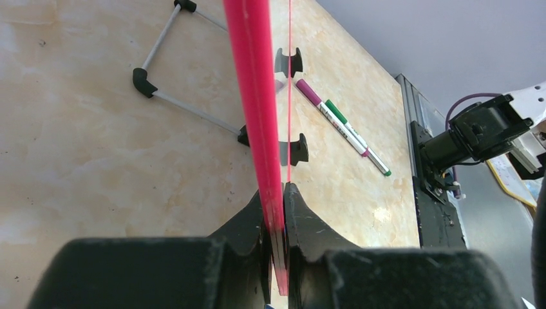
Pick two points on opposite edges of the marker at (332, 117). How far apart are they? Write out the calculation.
True size ≈ 14.2 cm
Opposite edges: (298, 81), (367, 155)
Size in pixels = √((367 − 298)² + (155 − 81)²) = 101 px
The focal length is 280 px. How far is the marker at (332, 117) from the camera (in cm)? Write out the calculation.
Depth = focal length × true size ÷ size in pixels = 280 × 14.2 ÷ 101 = 39.4 cm
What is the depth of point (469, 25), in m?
0.647
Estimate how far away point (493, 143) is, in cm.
42.6
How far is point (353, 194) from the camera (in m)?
0.336
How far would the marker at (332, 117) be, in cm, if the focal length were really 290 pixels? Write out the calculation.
Depth = focal length × true size ÷ size in pixels = 290 × 14.2 ÷ 101 = 40.8 cm
